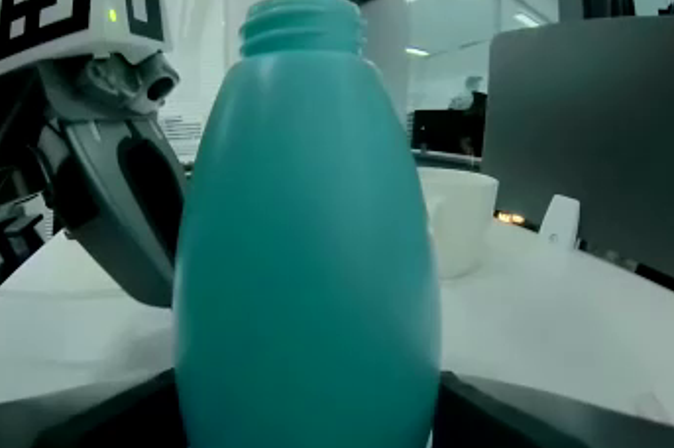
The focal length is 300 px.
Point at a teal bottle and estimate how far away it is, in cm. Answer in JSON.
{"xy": [307, 293], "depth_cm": 5.3}
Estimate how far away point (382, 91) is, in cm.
6.5
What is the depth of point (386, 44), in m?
1.640
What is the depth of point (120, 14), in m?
0.099
